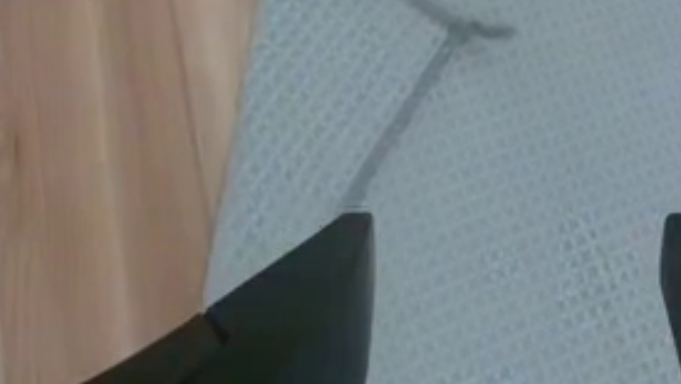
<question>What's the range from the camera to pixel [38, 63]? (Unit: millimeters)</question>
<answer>343</answer>
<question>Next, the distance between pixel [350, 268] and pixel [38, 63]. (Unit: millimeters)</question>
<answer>290</answer>
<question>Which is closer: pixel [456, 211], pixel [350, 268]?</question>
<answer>pixel [350, 268]</answer>
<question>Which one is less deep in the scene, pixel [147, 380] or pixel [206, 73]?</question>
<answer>pixel [147, 380]</answer>
